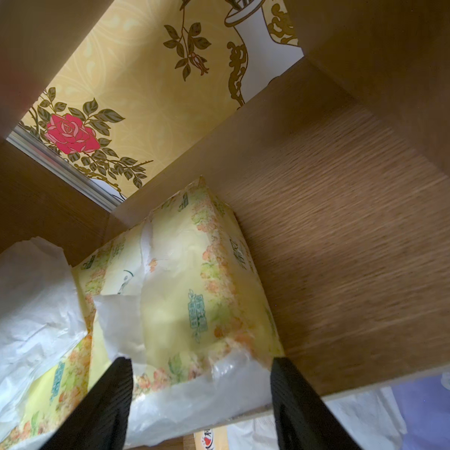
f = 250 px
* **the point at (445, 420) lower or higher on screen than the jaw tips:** Lower.
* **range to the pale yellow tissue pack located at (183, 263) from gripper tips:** 5 centimeters.
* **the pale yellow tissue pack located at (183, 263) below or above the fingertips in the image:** Above.
